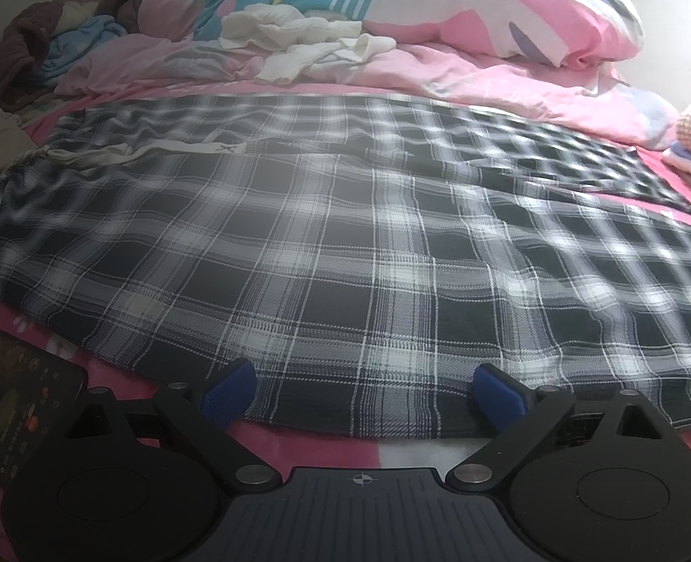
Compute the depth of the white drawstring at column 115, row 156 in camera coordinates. approximately 305mm
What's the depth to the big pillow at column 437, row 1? approximately 542mm
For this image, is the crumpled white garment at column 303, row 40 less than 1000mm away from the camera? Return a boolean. true
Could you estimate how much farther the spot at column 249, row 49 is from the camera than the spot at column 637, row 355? approximately 433mm
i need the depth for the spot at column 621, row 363 approximately 154mm
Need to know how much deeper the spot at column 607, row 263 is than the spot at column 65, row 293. approximately 62mm
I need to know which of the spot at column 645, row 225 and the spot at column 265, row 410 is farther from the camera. the spot at column 645, row 225
